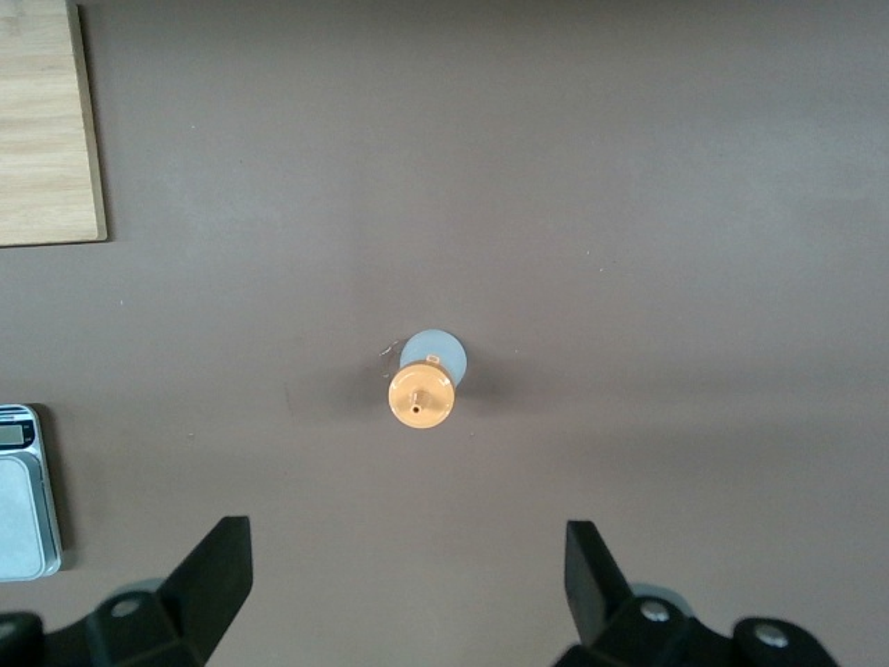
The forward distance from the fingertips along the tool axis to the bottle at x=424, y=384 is 10.5 in.
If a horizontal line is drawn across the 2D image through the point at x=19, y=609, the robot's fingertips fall above it.
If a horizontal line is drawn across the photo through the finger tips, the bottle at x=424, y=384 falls above it.
